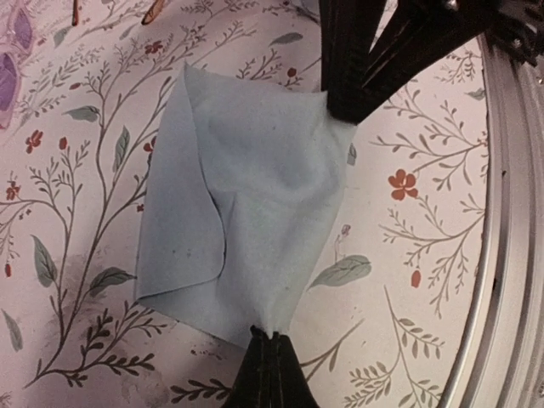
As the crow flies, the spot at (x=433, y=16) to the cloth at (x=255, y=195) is 4.3 inches.
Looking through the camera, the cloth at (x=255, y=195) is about 5.0 inches away.
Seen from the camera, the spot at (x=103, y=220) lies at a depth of 5.1 inches.
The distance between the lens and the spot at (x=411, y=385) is 4.1 inches.
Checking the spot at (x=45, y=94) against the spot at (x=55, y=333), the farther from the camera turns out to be the spot at (x=45, y=94).
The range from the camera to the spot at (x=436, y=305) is 4.7 inches.
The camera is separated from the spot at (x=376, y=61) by 3.9 inches.
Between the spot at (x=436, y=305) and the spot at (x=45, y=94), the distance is 11.0 inches.
